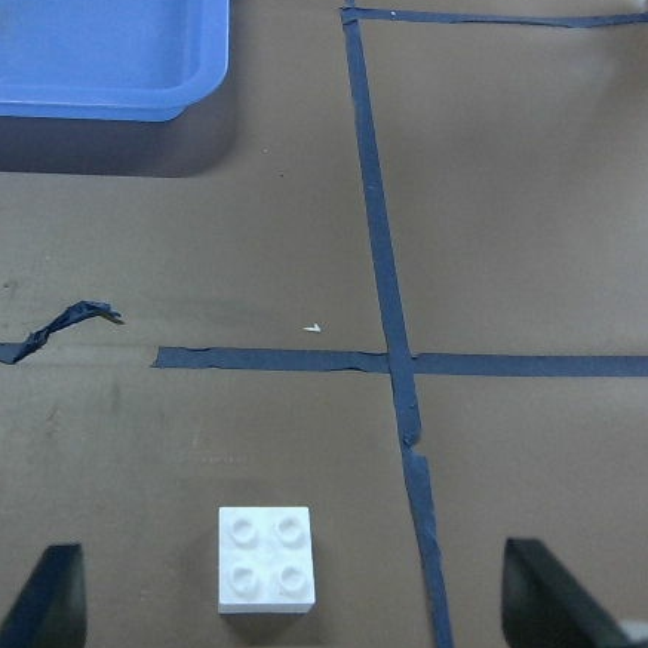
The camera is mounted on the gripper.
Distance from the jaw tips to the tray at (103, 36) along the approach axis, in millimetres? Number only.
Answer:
261
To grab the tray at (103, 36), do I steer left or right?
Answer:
left
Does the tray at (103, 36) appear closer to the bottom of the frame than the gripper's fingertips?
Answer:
no
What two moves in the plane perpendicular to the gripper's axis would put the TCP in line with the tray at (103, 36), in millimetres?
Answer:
left 93 and up 196
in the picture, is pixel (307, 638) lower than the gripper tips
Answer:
yes
